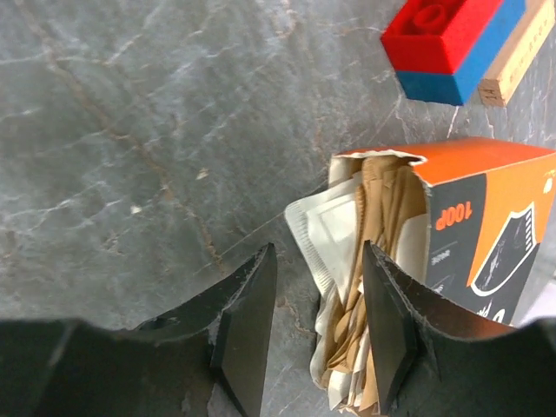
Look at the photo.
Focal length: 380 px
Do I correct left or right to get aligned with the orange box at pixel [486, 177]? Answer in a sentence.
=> For alignment with the orange box at pixel [486, 177], the direction of travel is right.
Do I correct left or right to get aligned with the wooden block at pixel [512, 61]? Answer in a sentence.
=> For alignment with the wooden block at pixel [512, 61], the direction of travel is right.
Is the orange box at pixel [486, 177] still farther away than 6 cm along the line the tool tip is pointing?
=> Nope.
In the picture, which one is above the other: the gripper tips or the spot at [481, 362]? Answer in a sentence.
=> The gripper tips appear above the spot at [481, 362] in the picture.
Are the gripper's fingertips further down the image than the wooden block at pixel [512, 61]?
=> Yep.
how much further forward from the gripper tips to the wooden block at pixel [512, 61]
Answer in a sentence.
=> In the gripper's forward direction, the gap from the tips to the wooden block at pixel [512, 61] measures 13.1 cm.
